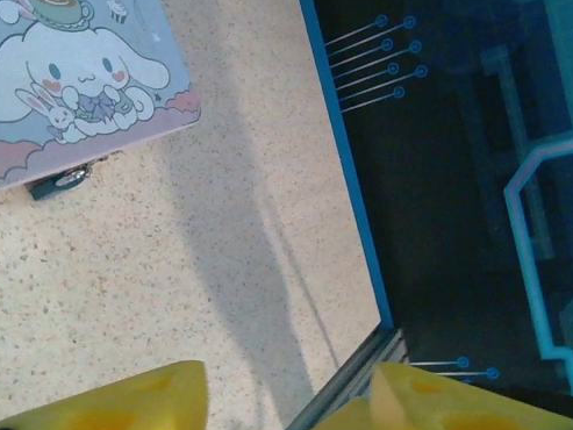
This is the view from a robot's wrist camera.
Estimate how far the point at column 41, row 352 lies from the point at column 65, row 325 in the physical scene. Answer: It's about 0.8 inches.
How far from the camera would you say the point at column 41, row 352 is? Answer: Somewhere near 10.4 inches.
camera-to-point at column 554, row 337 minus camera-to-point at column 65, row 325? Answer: Roughly 13.8 inches.
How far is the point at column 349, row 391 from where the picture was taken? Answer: Its depth is about 21.3 inches.
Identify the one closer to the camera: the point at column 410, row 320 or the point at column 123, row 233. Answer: The point at column 123, row 233, by the look of it.
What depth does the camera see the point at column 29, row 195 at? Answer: Somewhere near 10.9 inches.
